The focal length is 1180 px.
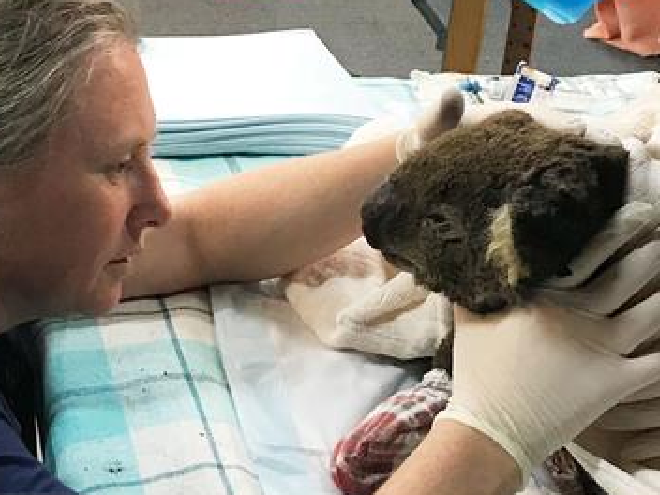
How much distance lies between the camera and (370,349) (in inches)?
50.3

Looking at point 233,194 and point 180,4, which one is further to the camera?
point 180,4

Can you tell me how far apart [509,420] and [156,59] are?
100 centimetres

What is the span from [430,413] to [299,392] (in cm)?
17

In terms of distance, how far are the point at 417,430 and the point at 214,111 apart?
2.27 feet

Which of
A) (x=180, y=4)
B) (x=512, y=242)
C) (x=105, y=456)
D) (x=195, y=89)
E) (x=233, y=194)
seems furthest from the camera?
(x=180, y=4)

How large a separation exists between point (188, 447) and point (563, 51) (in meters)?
2.62

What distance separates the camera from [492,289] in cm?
99

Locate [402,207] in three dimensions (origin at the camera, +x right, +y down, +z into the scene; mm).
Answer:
(61, -34, 1015)

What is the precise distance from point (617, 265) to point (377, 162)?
0.43 m

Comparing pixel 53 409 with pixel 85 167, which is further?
pixel 53 409

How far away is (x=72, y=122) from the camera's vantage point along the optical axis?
936mm

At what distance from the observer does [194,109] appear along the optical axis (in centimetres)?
165

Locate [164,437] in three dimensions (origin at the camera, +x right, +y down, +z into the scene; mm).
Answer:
(-160, 184, 1133)

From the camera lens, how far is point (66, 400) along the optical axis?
3.84ft

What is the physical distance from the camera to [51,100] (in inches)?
36.1

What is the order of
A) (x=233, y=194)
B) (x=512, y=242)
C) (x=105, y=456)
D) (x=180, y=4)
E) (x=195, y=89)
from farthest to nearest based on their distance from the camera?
(x=180, y=4) > (x=195, y=89) > (x=233, y=194) > (x=105, y=456) > (x=512, y=242)

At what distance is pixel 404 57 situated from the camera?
3.35 meters

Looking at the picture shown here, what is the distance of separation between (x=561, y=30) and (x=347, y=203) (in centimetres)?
249

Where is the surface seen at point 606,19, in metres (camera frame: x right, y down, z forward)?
(0.82, -0.68, 3.57)

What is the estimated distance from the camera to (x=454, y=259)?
3.24 ft

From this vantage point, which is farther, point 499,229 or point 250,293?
point 250,293

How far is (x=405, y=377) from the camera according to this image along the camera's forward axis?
4.16 feet
